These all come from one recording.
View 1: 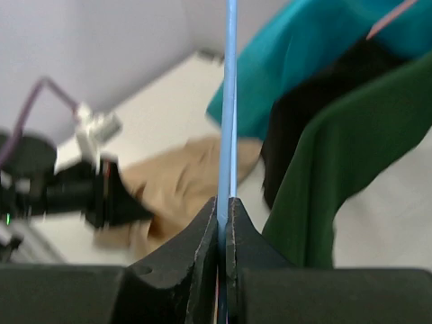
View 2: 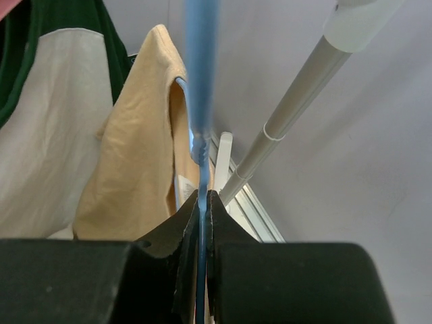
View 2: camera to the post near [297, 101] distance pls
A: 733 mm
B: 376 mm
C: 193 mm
C
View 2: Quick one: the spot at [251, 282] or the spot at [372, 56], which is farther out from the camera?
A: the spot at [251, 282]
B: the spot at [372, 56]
B
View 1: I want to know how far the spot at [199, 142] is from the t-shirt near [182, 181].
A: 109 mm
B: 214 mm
A
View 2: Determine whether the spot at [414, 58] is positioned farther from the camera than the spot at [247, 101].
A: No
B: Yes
A
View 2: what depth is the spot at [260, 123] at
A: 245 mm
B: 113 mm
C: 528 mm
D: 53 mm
C
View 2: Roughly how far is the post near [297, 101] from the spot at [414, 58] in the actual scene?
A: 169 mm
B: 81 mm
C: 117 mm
A
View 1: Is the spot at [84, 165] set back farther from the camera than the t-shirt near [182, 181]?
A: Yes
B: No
B
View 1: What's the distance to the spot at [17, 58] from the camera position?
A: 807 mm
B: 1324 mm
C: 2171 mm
A
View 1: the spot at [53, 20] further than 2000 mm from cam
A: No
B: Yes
A
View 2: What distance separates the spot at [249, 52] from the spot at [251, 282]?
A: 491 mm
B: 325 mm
A
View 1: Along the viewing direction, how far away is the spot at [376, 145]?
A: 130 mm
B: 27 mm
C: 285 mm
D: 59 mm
C
